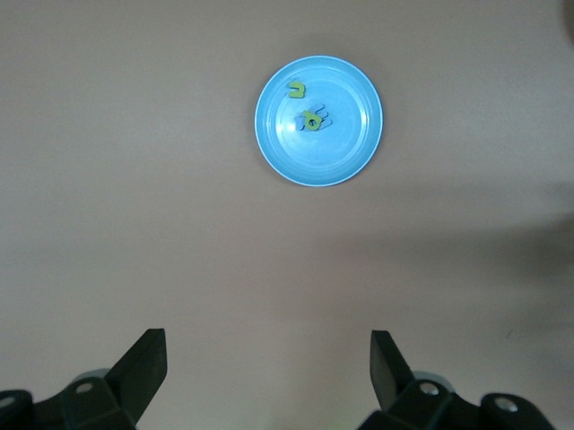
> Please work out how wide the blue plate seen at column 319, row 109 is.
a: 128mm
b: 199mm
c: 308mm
b
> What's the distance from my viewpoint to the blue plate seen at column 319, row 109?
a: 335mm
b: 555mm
b
